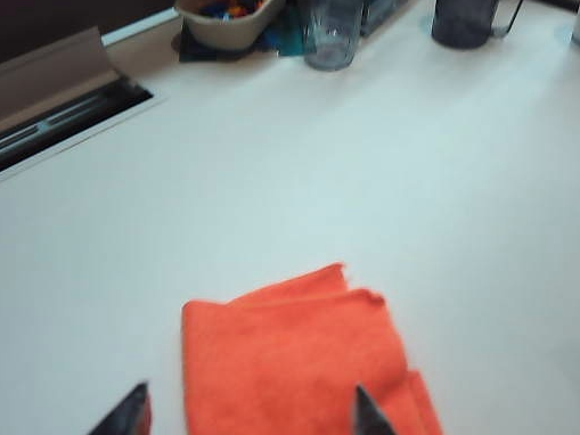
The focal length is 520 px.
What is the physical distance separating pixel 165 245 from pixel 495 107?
1.253 ft

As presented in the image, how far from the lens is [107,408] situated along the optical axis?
362mm

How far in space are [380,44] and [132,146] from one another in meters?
0.339

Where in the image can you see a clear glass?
(334,24)

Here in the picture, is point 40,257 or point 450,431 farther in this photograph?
point 40,257

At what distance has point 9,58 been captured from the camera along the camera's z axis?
1.916 ft

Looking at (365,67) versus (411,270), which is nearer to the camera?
(411,270)

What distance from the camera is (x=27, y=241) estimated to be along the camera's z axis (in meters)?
0.461

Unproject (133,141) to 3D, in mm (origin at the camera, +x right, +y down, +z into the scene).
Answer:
(-164, -80, 546)

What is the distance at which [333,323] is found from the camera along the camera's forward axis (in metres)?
0.388

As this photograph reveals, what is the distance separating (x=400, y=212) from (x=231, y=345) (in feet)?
0.646

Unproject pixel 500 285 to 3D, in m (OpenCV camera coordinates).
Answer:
(0.169, 0.054, 0.415)

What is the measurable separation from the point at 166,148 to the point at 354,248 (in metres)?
0.228

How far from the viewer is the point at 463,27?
2.052 ft

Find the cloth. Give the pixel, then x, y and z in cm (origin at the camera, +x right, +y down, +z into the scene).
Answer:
[290,369], at (0.0, 10.3, 35.5)

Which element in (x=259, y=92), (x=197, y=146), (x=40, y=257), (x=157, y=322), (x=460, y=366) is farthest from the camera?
(x=259, y=92)

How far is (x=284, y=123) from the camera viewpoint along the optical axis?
55.9 cm

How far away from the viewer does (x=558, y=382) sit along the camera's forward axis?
14.27 inches

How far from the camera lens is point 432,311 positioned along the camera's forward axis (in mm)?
402
